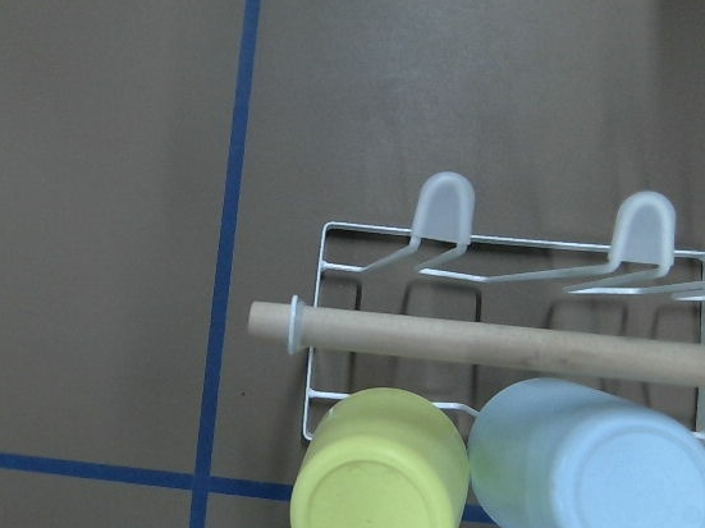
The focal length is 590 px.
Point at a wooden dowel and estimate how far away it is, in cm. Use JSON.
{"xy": [541, 350], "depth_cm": 18.6}
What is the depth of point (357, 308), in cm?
36.5
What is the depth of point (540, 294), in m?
0.356
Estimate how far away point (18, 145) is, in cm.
39.5
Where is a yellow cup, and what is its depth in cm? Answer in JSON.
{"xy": [379, 491], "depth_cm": 20.3}
